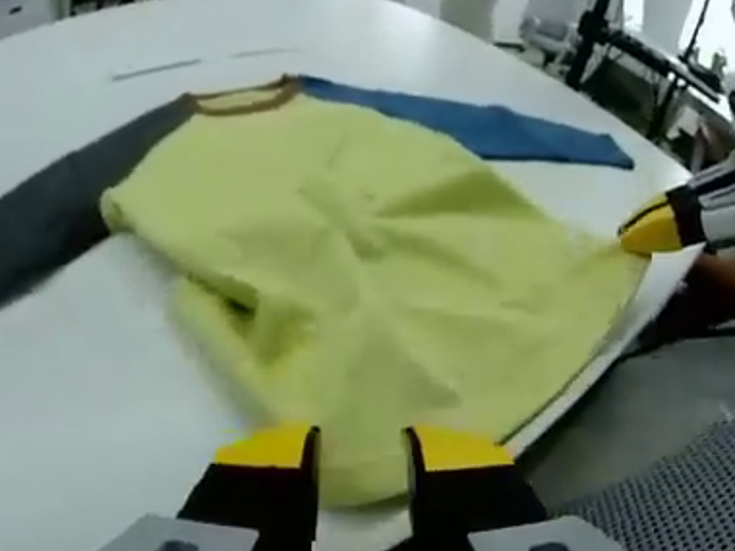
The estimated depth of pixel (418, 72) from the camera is 21 in.
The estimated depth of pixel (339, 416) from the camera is 8 in.
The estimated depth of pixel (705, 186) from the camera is 8 in.
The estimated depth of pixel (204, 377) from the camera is 8 in.
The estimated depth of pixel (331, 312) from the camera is 9 in.
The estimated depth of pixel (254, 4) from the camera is 29 in.
